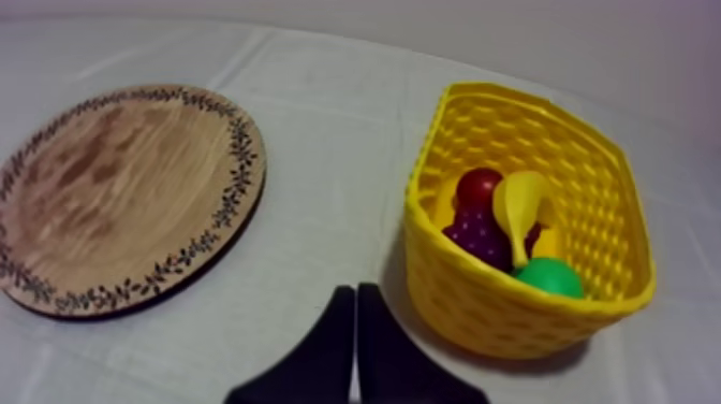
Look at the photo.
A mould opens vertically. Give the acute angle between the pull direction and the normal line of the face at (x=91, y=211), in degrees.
2°.

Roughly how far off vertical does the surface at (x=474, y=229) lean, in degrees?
65°.

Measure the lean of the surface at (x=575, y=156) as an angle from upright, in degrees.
7°.

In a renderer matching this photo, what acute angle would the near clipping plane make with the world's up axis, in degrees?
46°.

